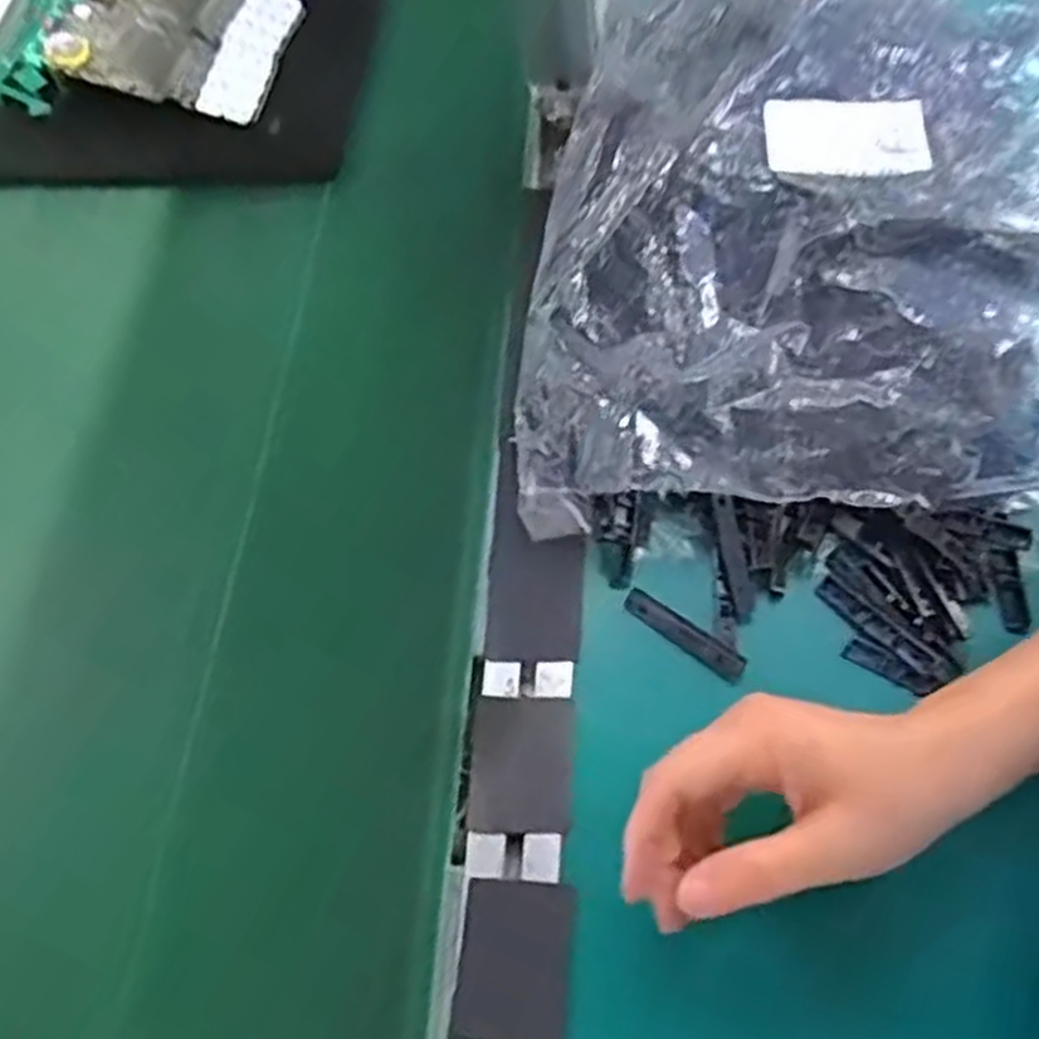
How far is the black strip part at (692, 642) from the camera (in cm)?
44.6
